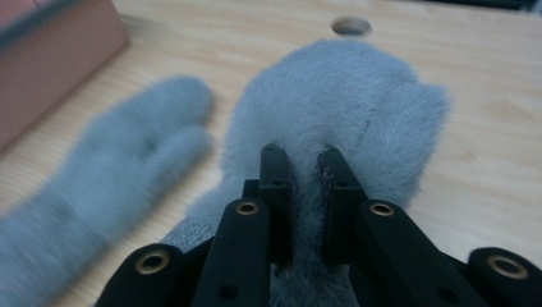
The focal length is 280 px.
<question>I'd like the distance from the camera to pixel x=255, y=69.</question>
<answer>322 mm</answer>
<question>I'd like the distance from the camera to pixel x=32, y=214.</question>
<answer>194 mm</answer>
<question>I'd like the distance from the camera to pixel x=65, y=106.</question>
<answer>310 mm</answer>
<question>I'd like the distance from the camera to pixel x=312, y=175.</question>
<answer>98 mm</answer>
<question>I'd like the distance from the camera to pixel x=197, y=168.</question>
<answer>246 mm</answer>
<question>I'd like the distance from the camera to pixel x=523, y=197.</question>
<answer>206 mm</answer>
